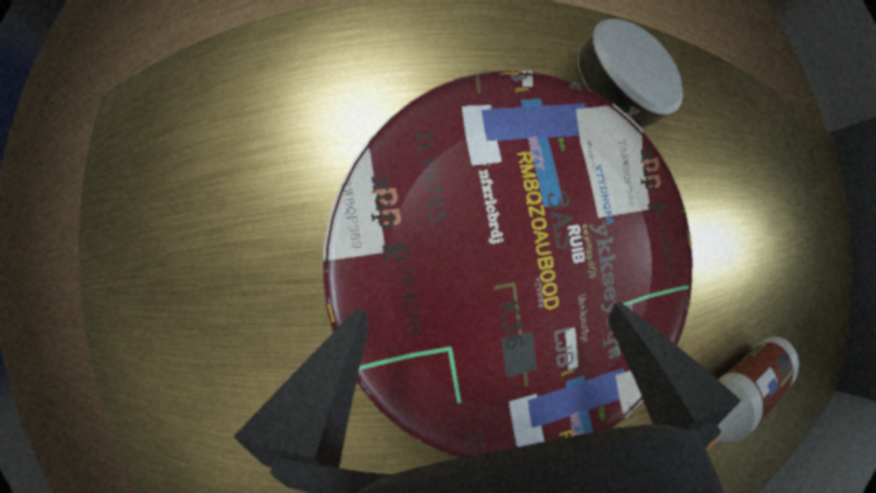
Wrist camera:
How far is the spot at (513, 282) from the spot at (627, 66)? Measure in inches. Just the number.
6.5
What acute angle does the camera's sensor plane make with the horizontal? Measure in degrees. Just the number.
5
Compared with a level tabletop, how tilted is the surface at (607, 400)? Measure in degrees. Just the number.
21
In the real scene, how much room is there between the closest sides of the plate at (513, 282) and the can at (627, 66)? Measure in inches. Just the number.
0.2
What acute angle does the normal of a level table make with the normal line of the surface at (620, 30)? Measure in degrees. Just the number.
0
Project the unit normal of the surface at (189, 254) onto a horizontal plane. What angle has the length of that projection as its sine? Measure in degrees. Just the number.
0
